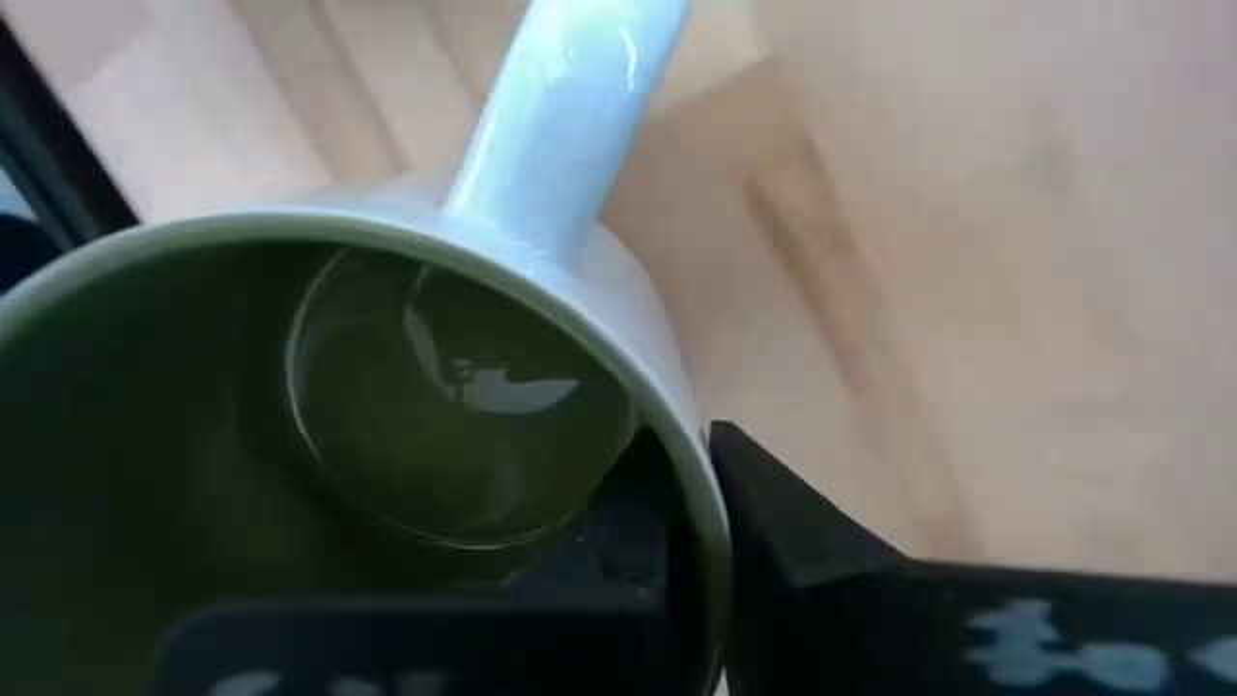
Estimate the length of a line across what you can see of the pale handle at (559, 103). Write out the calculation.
True span ≈ 2.2 cm
Endpoints: (496, 75), (632, 136)
Span in pixels = √((632 − 496)² + (136 − 75)²) = 149 px
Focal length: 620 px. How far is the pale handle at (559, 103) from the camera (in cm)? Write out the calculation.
Distance from the camera = focal length × true span ÷ span in pixels = 620 × 2.2 ÷ 149 = 9.2 cm
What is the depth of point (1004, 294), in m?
0.154
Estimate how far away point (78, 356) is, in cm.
8.9
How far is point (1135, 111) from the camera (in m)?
0.135
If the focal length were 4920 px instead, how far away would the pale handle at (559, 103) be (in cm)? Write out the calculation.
Distance from the camera = focal length × true span ÷ span in pixels = 4920 × 2.2 ÷ 149 = 72.6 cm
